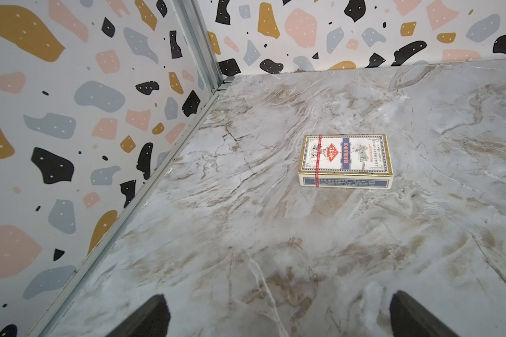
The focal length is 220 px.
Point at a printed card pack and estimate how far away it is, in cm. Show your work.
Position in the image: (345, 160)
Endpoints: (301, 159), (390, 161)
Size in pixels = √((390 − 301)² + (161 − 159)²) = 89 px
Real size ≈ 8.6 cm
Distance = focal length × real size ÷ size in pixels = 220 × 8.6 ÷ 89 = 21.3 cm
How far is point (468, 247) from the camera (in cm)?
16.9
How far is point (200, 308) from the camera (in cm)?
17.6
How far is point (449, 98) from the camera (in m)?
0.29
